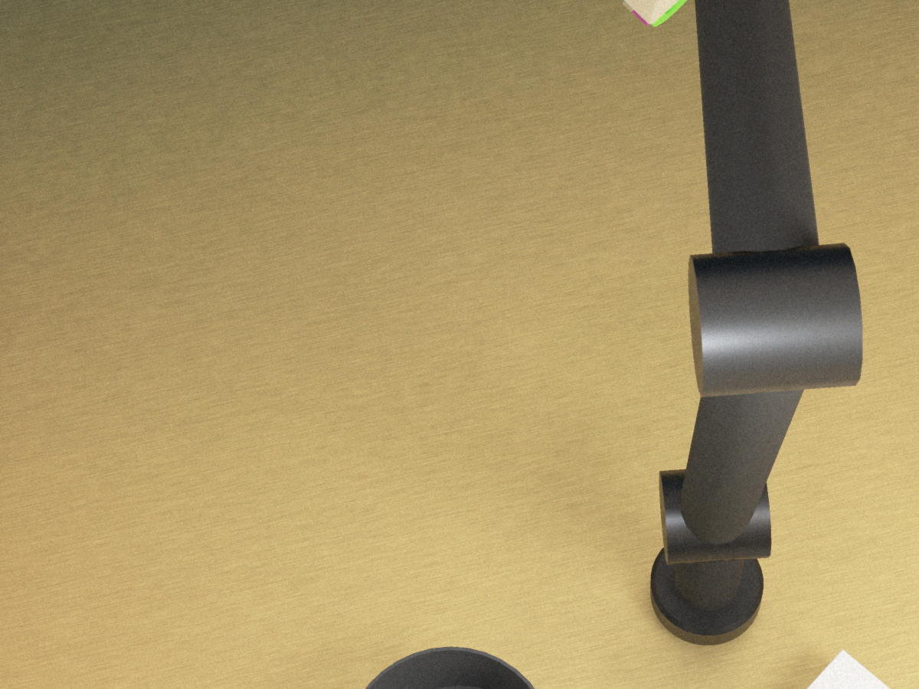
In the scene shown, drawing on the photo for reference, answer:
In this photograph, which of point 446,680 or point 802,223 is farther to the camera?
point 446,680

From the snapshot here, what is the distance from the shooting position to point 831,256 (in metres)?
0.928

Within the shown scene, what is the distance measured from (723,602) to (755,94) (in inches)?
25.05

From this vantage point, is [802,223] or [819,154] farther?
[819,154]

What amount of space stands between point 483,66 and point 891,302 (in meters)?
0.476

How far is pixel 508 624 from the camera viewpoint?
1607 mm

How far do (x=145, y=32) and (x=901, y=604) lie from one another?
96.1 cm

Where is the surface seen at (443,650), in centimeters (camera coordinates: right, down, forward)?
(-1.3, 24.9, 150.2)

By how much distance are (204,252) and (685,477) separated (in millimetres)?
663

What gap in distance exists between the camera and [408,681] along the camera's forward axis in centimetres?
154.3

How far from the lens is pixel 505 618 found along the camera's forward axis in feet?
5.281

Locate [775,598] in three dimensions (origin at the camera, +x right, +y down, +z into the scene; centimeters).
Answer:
(27.3, 21.9, 159.8)

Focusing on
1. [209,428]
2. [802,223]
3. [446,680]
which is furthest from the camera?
[209,428]

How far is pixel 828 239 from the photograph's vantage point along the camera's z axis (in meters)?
1.754

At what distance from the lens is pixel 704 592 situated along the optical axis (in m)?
1.522

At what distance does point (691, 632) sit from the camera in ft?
5.111

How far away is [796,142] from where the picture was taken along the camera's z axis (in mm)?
1009

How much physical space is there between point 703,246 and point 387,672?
532mm

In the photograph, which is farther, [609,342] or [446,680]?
[609,342]

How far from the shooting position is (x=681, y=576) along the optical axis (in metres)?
1.524

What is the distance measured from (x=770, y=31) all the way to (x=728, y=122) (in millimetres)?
80

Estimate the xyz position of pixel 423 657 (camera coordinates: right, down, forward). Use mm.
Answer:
(-30, 256, 1510)

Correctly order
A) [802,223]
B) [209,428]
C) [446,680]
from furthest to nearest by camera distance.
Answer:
[209,428]
[446,680]
[802,223]
